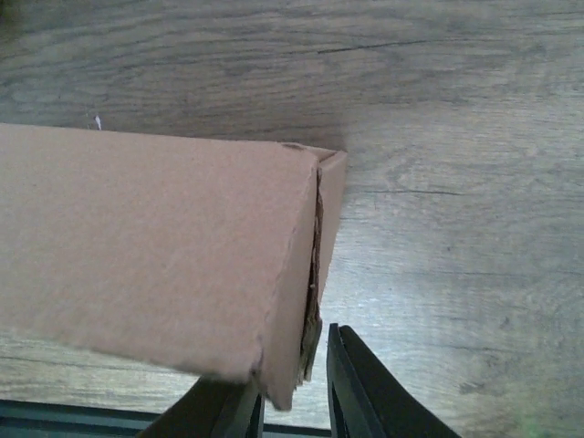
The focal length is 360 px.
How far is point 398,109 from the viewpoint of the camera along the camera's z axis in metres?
0.253

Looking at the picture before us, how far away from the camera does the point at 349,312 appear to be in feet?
0.913

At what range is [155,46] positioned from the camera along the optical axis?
279mm

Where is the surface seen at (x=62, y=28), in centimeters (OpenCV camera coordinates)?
(-18.8, -15.7, 29.1)

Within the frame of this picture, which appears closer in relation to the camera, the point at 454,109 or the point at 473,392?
the point at 454,109

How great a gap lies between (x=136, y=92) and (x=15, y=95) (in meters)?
0.116

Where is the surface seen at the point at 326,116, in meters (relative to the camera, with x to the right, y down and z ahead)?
(0.027, -0.076, 0.263)

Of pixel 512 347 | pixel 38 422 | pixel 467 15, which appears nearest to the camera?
pixel 467 15

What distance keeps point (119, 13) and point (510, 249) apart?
0.349 m

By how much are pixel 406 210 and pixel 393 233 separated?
1.9 cm

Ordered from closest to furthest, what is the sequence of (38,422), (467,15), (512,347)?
(467,15) → (512,347) → (38,422)

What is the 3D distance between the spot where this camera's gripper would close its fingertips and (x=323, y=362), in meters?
0.211

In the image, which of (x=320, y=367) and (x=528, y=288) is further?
(x=320, y=367)

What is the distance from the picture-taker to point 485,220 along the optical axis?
0.828ft

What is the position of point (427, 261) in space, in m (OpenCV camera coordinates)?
(0.102, 0.032, 0.263)

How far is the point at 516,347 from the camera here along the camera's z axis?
0.851ft

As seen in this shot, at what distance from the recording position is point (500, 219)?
25.0cm

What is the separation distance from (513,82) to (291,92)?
15.2 centimetres

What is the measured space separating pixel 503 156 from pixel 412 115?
68mm

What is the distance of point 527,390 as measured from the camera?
0.262m

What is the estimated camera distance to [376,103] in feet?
0.838

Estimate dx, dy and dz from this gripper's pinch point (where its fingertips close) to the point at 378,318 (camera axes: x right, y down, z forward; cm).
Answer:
(6.7, 4.3, 18.0)

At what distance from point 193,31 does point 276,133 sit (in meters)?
0.102

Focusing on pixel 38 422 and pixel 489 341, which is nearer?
pixel 489 341

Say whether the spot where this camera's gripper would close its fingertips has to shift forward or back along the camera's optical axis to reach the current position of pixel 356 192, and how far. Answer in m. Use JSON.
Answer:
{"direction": "forward", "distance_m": 0.171}

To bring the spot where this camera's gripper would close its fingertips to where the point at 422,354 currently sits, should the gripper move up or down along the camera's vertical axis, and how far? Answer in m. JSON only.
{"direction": "down", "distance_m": 0.070}

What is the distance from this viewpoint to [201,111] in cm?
27.9
